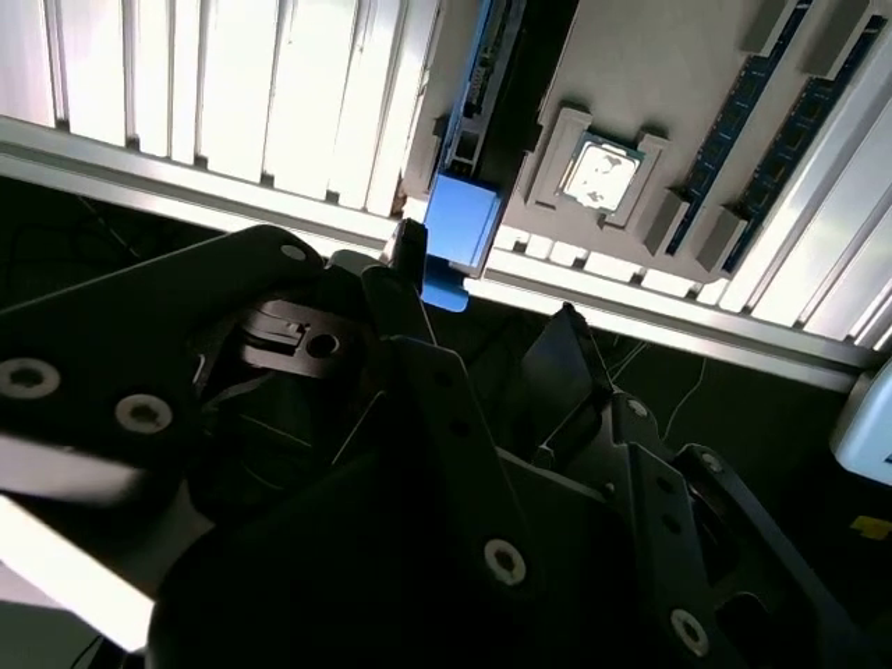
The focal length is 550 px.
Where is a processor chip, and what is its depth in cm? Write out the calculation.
Pixel: (602, 170)
Endpoints: (585, 206), (613, 146)
Size in the image = sqrt((613 - 585)**2 + (206 - 146)**2) = 66 px
Real size ~ 3.5 cm
Depth = focal length * real size / size in the image = 550 * 3.5 / 66 = 29.2 cm
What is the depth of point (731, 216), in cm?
31.2
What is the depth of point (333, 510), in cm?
7.0
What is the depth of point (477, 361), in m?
1.381
